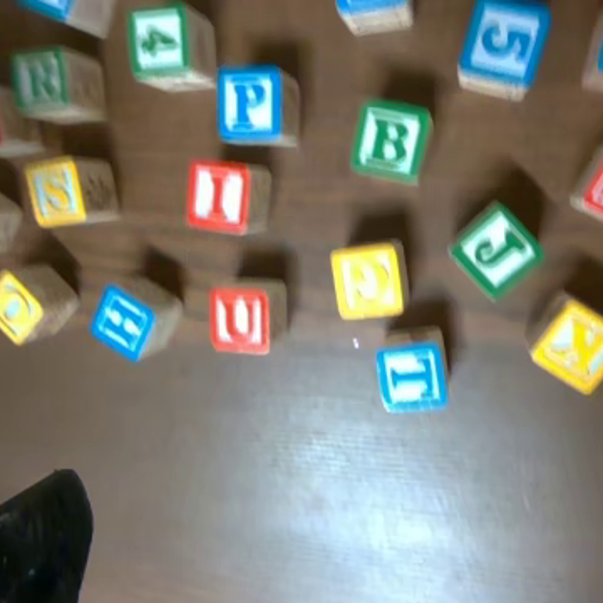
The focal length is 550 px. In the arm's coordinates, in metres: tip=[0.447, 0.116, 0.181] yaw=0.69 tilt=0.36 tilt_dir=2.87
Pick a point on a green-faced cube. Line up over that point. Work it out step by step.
Green-faced cube: pixel (496, 252)
Where the gripper would land: (423, 318)
Error right in the image ≈ 0.032 m
Error up in the image ≈ 0.036 m
Image right, in the arm's axes = (cos(yaw), sin(yaw)) = (cos(0.69), sin(0.69)) = (0.771, 0.637)
Image up, in the arm's axes = (-sin(yaw), cos(yaw)) = (-0.637, 0.771)
Move = error right × image right + error up × image up = 0.032 × (0.771, 0.637) + 0.036 × (-0.637, 0.771) = (0.002, 0.048) m
Target = tip + move = (0.447, 0.116) + (0.002, 0.048) = (0.449, 0.164) m
Length of the move = √(0.002² + 0.048²) = 0.048 m
Already lined up (within 0.02 m)? 0.048 ≥ 0.02, so no
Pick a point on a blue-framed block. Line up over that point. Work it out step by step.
Blue-framed block: pixel (493, 59)
Where the gripper would land: (423, 318)
Error right in the image ≈ 0.028 m
Error up in the image ≈ 0.114 m
Image right, in the arm's axes = (cos(yaw), sin(yaw)) = (cos(0.69), sin(0.69)) = (0.771, 0.637)
Image up, in the arm's axes = (-sin(yaw), cos(yaw)) = (-0.637, 0.771)
Move = error right × image right + error up × image up = 0.028 × (0.771, 0.637) + 0.114 × (-0.637, 0.771) = (-0.051, 0.106) m
Target = tip + move = (0.447, 0.116) + (-0.051, 0.106) = (0.396, 0.222) m
Length of the move = √((-0.051)² + 0.106²) = 0.118 m
Already lined up (within 0.02 m)? 0.118 ≥ 0.02, so no
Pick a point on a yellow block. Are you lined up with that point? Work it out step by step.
Yellow block: pixel (582, 344)
Where the gripper would land: (423, 318)
Error right in the image ≈ 0.070 m
Error up in the image ≈ -0.003 m
Image right, in the arm's axes = (cos(yaw), sin(yaw)) = (cos(0.69), sin(0.69)) = (0.771, 0.637)
Image up, in the arm's axes = (-sin(yaw), cos(yaw)) = (-0.637, 0.771)
Move = error right × image right + error up × image up = 0.070 × (0.771, 0.637) + (-0.003) × (-0.637, 0.771) = (0.056, 0.042) m
Target = tip + move = (0.447, 0.116) + (0.056, 0.042) = (0.503, 0.158) m
Length of the move = √(0.056² + 0.042²) = 0.070 m
Lined up (within 0.02 m)? 0.070 ≥ 0.02, so no
